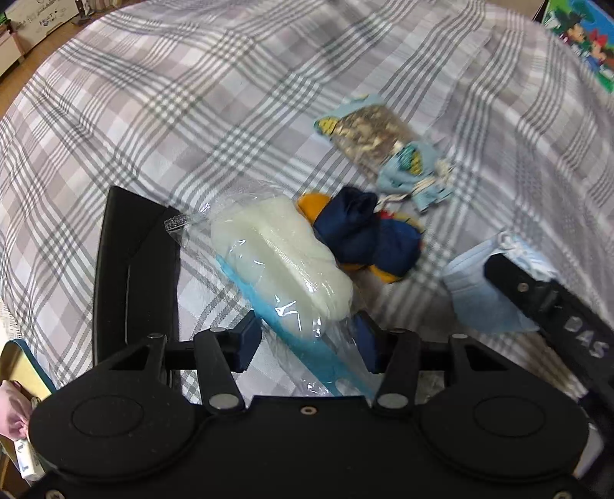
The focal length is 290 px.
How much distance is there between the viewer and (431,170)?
204 mm

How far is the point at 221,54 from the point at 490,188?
316 mm

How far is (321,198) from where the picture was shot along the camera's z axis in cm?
18.8

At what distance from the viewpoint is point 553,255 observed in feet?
0.758

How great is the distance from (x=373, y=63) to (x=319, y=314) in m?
0.331

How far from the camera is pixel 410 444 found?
0.046m

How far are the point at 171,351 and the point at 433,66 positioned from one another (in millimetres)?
444

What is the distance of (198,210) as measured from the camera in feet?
0.722

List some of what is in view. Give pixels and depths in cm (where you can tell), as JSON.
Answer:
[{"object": "plaid bed", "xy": [230, 114], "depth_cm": 25.7}, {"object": "clear-wrapped white pad packet", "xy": [284, 253]}]

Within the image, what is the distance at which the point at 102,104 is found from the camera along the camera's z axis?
22.7 cm

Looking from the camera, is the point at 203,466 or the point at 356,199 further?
the point at 356,199

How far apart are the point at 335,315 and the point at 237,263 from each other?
5.2 cm

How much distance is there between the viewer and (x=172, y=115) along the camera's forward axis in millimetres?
236

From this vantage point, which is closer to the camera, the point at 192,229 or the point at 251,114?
the point at 192,229

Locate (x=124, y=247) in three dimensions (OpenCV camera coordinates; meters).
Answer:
(-0.126, -0.002, 0.164)

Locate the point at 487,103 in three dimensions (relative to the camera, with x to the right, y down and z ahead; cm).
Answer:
(25.9, -21.5, 32.0)

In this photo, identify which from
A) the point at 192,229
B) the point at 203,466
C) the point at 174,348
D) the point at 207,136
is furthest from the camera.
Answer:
the point at 207,136

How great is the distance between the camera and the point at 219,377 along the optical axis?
69mm
